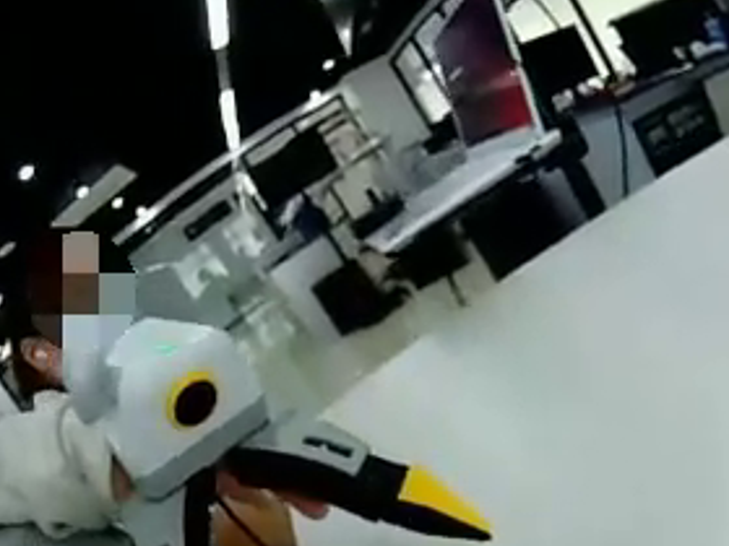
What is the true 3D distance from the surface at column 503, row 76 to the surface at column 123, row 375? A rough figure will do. About 597 millimetres.
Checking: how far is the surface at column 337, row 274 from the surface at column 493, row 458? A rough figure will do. About 3115 millimetres.
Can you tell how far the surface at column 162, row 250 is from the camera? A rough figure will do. About 4621 millimetres.
